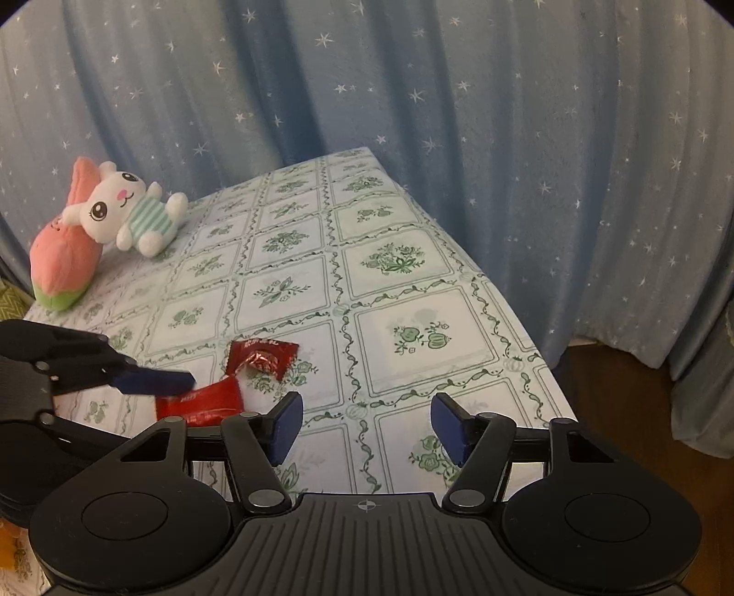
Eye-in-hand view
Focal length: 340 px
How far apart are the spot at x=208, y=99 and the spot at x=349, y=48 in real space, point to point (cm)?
They're about 26.2 centimeters apart.
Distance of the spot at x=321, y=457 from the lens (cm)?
18.4 centimeters or so.
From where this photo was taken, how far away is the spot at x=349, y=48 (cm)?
45.4 centimeters, roughly.
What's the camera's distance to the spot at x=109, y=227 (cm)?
Depth: 37.1 centimeters.
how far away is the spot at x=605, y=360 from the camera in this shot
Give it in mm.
The camera is 963 millimeters from the spot at x=605, y=360.
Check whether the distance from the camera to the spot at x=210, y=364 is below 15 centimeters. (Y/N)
N.
